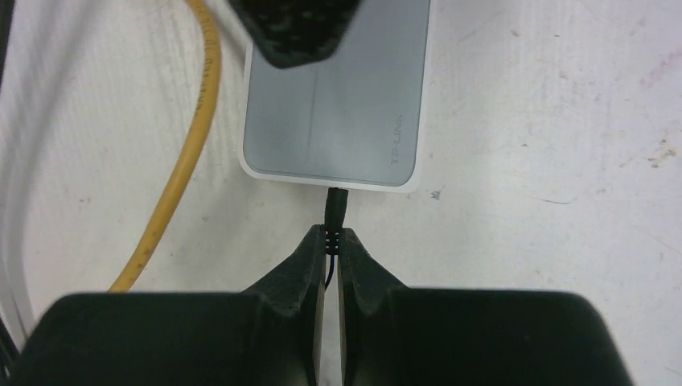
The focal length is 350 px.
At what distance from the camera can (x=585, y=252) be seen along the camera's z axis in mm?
193

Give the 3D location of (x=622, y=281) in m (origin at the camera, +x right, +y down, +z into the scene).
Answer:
(0.164, 0.052, 0.199)

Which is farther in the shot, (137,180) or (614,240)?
(614,240)

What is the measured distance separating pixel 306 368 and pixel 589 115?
0.19 meters

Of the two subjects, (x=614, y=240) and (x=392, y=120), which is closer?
(x=392, y=120)

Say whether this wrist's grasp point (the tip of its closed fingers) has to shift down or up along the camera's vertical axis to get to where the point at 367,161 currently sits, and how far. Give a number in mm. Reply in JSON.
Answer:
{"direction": "up", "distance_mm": 30}

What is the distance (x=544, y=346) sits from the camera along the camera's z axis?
0.03m

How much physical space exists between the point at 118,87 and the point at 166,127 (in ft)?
0.09

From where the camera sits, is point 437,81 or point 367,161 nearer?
point 367,161

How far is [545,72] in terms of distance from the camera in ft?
0.56

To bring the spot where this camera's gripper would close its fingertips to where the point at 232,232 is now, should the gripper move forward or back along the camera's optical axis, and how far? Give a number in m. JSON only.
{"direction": "forward", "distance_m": 0.022}

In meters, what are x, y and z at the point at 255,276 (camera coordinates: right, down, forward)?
(-0.042, 0.042, 0.177)

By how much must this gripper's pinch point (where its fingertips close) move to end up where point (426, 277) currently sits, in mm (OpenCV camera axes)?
(50, 27, 37)

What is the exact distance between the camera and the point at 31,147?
155 mm

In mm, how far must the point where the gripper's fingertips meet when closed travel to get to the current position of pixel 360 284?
65

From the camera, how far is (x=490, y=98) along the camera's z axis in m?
0.17

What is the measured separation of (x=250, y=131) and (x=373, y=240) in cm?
8.7

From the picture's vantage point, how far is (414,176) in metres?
0.13

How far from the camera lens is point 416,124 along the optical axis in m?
0.13

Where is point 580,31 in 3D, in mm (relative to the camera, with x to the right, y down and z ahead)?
(118, -79, 169)

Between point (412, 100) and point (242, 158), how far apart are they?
0.07 metres

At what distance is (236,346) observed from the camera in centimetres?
3.4

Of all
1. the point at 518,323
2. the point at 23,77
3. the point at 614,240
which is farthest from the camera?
the point at 614,240

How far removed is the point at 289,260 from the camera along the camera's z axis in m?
0.10

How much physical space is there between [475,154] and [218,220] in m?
0.13

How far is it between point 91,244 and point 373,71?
0.502 feet

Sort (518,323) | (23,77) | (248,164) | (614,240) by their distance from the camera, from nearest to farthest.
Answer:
(518,323) < (248,164) < (23,77) < (614,240)
